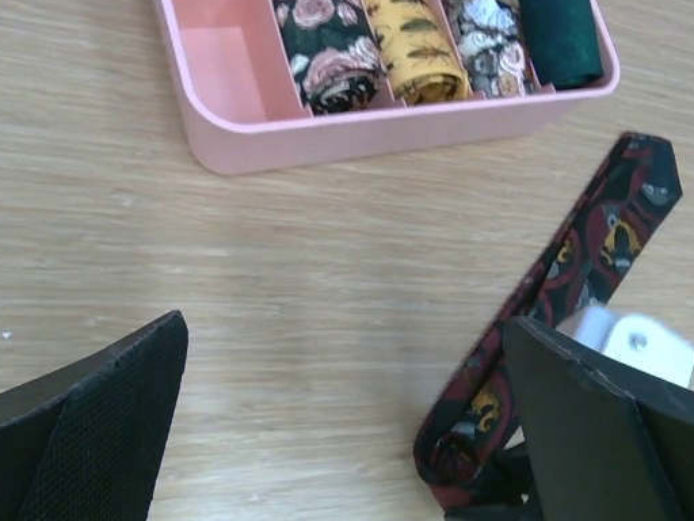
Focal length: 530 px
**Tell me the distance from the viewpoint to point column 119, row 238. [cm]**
31.6 centimeters

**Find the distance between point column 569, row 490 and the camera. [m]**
0.106 meters

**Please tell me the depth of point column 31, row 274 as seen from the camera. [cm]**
29.5 centimeters

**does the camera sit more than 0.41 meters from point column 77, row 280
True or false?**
false

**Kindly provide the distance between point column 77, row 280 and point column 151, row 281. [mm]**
39 millimeters

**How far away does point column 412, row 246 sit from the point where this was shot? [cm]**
38.1 centimeters

